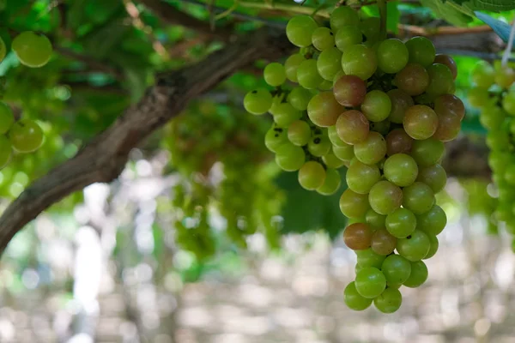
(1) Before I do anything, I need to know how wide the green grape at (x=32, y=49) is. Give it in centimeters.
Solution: 2 centimeters.
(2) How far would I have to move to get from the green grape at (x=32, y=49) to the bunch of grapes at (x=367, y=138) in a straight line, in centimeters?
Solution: 20 centimeters.
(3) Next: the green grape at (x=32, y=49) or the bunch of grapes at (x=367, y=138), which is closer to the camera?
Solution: The bunch of grapes.
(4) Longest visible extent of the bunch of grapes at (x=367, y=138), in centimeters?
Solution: 15 centimeters.
